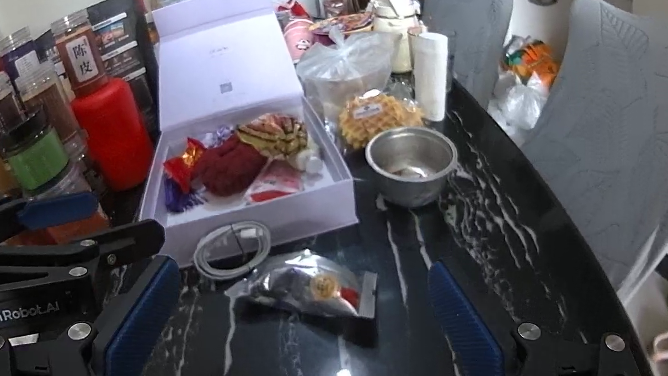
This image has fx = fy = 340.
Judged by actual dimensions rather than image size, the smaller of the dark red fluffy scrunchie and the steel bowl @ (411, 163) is the dark red fluffy scrunchie.
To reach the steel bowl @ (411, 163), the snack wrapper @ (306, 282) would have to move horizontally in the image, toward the right.
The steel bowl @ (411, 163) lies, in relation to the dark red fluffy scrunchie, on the right side of it in the image.
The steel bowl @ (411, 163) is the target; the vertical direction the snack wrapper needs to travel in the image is up.
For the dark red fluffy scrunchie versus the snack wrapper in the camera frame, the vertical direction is up.
